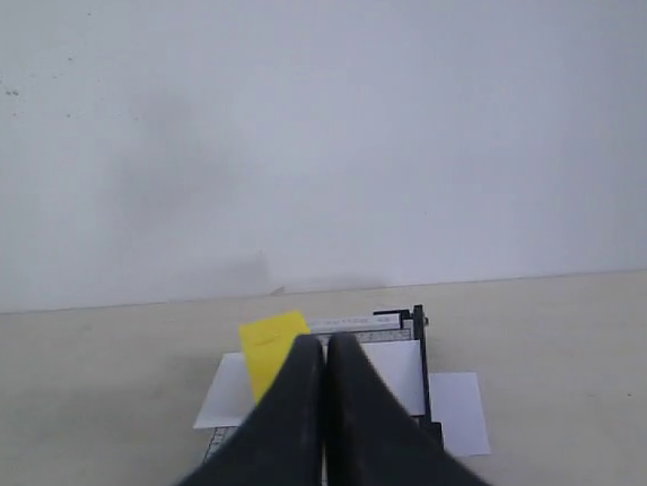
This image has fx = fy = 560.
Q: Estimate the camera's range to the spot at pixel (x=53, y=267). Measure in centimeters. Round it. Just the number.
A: 82
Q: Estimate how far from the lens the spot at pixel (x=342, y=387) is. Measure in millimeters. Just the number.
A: 93
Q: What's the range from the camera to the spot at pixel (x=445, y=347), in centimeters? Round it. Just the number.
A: 61
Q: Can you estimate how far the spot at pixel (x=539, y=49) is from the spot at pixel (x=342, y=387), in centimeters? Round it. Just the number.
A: 58
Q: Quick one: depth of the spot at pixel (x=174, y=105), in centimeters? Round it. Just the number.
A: 67
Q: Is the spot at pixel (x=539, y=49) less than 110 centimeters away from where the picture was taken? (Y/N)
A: Y
